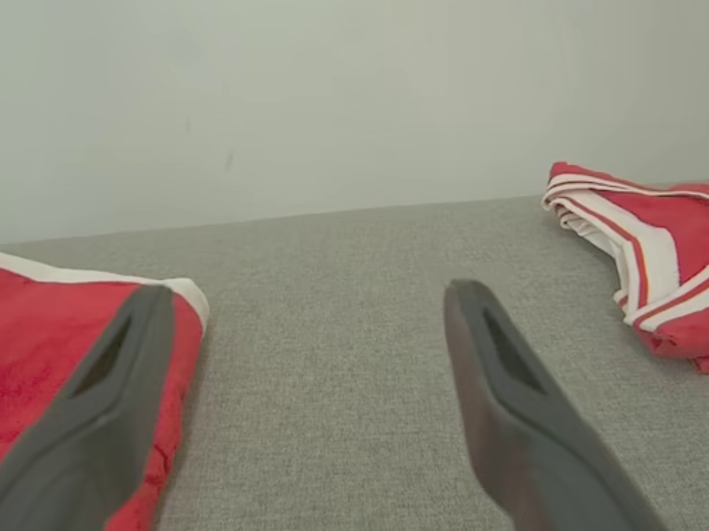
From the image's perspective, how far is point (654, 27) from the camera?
1.949 feet

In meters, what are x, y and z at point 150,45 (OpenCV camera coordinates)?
(-0.182, -0.198, 0.608)

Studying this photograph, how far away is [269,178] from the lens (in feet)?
2.154

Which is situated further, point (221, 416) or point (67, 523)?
point (221, 416)

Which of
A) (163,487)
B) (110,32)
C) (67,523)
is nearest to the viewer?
(67,523)

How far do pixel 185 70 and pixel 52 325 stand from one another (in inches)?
15.42

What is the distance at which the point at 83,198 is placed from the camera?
26.39 inches

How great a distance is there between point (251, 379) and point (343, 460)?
0.219 ft

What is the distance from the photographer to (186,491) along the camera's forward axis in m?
0.251

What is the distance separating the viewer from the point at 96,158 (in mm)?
653

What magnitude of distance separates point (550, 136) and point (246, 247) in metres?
0.330

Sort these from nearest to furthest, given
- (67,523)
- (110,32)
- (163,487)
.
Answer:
(67,523) → (163,487) → (110,32)

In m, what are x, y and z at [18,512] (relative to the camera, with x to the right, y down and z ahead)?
(-0.034, 0.025, 0.068)

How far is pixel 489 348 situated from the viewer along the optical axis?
0.322 feet

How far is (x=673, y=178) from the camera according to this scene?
0.647m

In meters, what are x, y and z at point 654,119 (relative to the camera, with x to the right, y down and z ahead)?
(0.271, -0.132, 0.626)

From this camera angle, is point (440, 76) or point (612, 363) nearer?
point (612, 363)

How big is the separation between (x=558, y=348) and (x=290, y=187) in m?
0.400

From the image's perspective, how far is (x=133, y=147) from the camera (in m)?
0.648

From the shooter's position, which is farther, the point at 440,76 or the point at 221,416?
the point at 440,76

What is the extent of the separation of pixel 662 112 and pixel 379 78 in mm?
257

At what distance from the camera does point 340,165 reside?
2.133ft

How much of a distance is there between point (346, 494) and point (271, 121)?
452 millimetres
